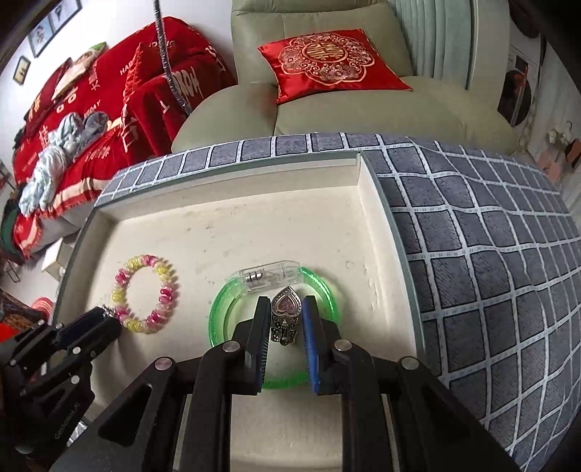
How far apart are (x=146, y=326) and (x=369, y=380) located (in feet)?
0.492

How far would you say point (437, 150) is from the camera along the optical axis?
7.50 inches

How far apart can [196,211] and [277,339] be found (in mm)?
133

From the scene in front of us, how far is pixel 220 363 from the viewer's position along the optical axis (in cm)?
6.6

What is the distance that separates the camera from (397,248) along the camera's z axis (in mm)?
110

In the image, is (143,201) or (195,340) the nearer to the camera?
(195,340)

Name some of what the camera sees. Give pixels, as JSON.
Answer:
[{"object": "green bangle", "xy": [232, 301]}, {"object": "bead bracelet", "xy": [145, 294]}]

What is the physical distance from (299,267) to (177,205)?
135mm

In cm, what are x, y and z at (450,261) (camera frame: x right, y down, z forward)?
(12.1, 0.9, 13.0)

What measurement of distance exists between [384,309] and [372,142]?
0.573 ft

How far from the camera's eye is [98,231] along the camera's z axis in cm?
19.4

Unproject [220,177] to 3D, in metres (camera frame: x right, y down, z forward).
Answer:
(-0.052, -0.058, 0.171)

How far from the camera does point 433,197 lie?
16.0 centimetres

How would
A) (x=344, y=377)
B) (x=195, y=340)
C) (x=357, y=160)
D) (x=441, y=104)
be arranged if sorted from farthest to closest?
(x=441, y=104) → (x=357, y=160) → (x=195, y=340) → (x=344, y=377)

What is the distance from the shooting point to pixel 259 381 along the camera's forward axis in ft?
0.215

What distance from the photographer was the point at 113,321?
0.130 meters

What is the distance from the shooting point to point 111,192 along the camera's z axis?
0.251 m

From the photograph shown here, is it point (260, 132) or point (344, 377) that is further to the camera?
point (260, 132)
